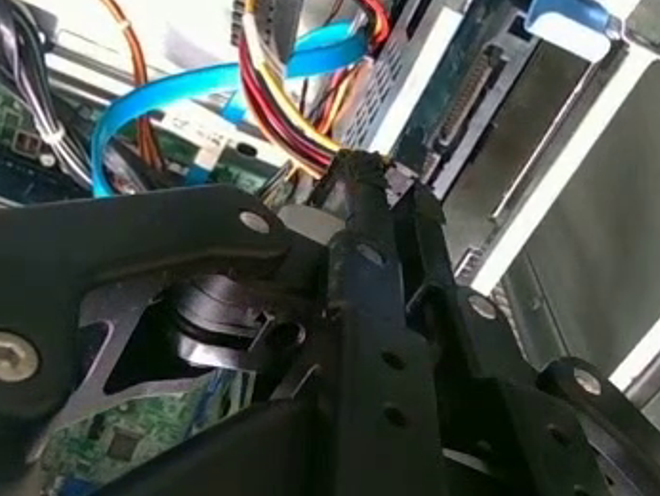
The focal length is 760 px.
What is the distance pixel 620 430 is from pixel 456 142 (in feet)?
0.266

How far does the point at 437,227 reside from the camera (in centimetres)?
14.5

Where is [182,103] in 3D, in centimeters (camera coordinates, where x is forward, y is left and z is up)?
(26.6, 5.2, 5.0)

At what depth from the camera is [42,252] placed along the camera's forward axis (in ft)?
0.278

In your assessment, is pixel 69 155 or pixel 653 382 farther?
pixel 69 155

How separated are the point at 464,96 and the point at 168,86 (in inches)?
3.19

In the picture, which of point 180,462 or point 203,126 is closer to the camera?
point 180,462

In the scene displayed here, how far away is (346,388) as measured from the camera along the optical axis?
8.2 centimetres

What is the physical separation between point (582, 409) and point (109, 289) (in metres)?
0.070

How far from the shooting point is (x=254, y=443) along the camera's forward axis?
79 millimetres

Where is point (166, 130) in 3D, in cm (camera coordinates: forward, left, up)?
(27.8, 6.0, 4.3)

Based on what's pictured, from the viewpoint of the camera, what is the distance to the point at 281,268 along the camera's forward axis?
0.113 m

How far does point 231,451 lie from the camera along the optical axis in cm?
7.7

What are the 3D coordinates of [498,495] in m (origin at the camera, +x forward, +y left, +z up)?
(0.088, -0.020, -0.029)

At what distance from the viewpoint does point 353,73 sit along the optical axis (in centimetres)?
23.9

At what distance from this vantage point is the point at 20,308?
0.249ft

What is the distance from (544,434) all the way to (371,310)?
2.8cm

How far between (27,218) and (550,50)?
0.377ft

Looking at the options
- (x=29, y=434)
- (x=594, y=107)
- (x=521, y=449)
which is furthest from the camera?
(x=594, y=107)

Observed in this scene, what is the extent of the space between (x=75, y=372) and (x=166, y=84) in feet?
0.462

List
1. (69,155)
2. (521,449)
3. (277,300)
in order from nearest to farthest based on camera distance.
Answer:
(521,449) → (277,300) → (69,155)

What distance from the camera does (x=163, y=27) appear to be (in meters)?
0.307
